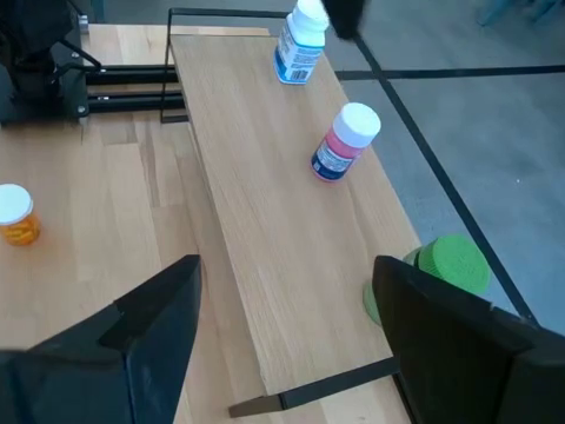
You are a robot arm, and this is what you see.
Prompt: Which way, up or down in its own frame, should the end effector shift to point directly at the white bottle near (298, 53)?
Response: up

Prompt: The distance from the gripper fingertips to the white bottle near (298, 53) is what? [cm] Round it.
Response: 36 cm

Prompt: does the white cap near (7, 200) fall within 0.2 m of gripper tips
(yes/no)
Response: no

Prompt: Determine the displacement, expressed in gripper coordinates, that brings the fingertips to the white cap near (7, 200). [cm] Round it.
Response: left by 26 cm, down by 7 cm, forward by 26 cm

